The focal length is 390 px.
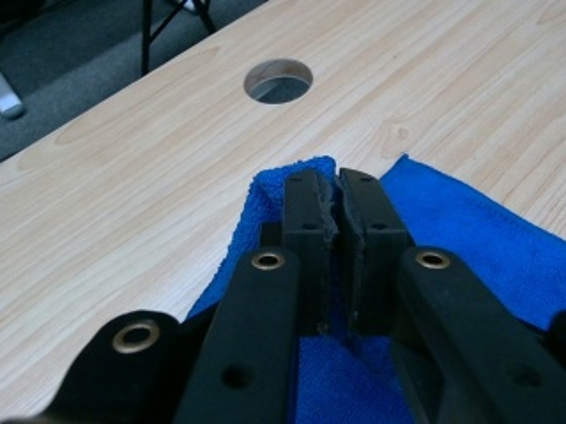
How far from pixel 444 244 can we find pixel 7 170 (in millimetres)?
274

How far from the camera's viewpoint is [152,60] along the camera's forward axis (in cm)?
135.6

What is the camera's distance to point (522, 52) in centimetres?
26.5

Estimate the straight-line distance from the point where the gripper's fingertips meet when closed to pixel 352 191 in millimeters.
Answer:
10

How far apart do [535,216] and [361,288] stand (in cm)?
16.1

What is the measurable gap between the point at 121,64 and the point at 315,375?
1.54m

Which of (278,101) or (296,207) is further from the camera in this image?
(278,101)

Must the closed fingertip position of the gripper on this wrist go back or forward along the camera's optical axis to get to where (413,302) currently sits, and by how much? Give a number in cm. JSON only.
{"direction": "back", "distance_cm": 3.9}

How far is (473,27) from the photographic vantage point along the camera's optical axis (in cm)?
28.6

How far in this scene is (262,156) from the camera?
0.786 ft

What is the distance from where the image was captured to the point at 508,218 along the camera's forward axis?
193mm

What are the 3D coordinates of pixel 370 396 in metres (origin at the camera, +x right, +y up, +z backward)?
(0.036, -0.076, -0.155)

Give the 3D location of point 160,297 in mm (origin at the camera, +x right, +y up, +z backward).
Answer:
(-62, -43, -196)

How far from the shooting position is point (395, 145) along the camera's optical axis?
232 millimetres

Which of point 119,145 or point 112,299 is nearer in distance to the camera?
point 112,299

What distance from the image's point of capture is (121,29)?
156.7 cm

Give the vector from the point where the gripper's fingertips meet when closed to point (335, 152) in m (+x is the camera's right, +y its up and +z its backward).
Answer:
(0.022, 0.032, -0.127)

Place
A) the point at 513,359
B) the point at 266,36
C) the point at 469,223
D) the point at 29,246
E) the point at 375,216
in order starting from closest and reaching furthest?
the point at 513,359, the point at 375,216, the point at 469,223, the point at 29,246, the point at 266,36

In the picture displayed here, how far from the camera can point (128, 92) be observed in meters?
0.29

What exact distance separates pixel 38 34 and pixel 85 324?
185.2cm

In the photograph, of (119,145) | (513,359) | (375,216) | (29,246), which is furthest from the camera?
(119,145)

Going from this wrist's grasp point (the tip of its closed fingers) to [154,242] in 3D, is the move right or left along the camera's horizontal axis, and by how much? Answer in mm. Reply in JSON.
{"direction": "left", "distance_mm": 80}

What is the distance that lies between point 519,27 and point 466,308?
307 millimetres

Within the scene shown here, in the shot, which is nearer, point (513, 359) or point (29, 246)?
point (513, 359)

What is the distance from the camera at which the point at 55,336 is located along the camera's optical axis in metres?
0.19

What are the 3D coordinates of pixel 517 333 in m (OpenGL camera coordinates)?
(0.035, -0.018, -0.055)

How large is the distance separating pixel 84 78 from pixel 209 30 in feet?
2.18
